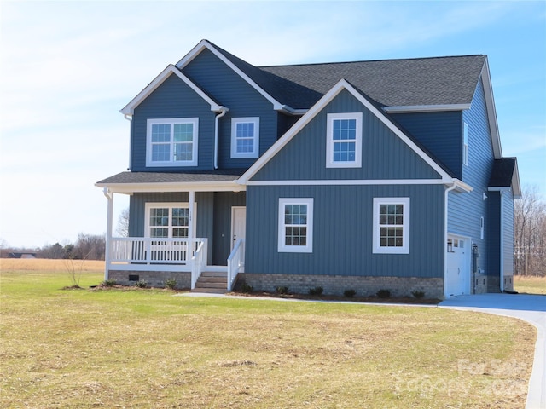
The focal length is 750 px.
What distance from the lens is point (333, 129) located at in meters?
24.8

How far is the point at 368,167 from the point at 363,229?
202 centimetres

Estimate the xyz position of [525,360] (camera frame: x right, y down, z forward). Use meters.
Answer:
(3.97, 2.47, 11.88)

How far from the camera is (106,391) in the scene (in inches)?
383

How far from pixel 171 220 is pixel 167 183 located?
2.65 meters

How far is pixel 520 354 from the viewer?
41.0ft

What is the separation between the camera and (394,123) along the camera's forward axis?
24.4m

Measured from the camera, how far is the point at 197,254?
26.3 meters

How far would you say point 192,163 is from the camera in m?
28.6

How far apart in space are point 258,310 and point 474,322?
5.28m

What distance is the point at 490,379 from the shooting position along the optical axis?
10414 millimetres

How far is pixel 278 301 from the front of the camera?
22047 millimetres

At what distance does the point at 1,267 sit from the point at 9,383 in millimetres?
39801

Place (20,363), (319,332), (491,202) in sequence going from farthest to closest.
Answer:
(491,202) > (319,332) > (20,363)

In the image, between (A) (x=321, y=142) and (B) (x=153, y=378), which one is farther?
(A) (x=321, y=142)

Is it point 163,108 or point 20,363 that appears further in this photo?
point 163,108

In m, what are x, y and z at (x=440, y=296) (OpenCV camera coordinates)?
(5.20, 2.85, 23.39)

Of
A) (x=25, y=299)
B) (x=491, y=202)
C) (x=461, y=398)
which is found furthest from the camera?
(x=491, y=202)

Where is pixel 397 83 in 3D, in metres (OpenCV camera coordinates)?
(4.82, -4.69, 29.25)

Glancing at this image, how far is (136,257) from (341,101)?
945 centimetres

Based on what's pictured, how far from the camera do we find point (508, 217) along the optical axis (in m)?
35.7

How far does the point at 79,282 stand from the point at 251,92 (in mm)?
10740

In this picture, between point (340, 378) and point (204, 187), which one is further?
point (204, 187)
